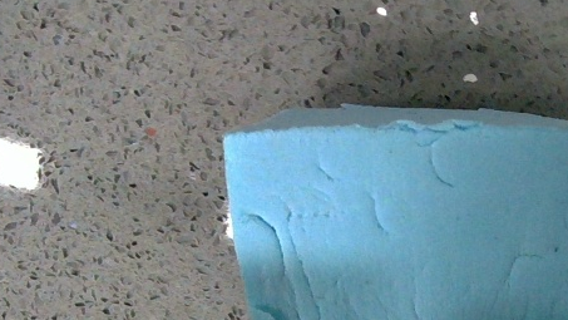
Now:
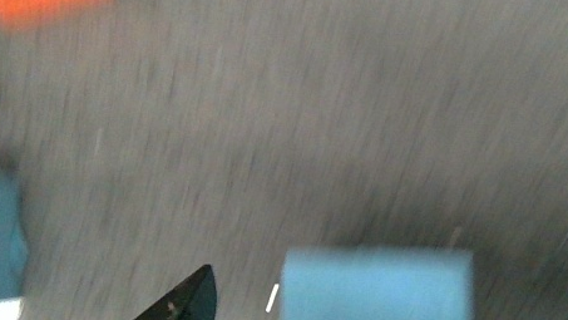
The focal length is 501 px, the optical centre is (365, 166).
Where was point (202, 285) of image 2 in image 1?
on the gripper
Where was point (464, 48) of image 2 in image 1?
out of view
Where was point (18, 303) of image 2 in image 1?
out of view
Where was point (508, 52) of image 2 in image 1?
out of view
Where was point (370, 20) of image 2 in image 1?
out of view
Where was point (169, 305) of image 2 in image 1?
on the gripper
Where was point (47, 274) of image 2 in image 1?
out of view
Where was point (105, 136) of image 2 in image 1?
out of view
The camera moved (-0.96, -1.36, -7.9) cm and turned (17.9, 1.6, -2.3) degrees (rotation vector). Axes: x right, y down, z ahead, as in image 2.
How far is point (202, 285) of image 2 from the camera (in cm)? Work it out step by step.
In image 1: it moves with the camera, so can't triangulate
Estimated depth ≈ 9.2 cm
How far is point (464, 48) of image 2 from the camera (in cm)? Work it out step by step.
In image 1: out of view, so can't triangulate
Estimated depth ≈ 22.6 cm
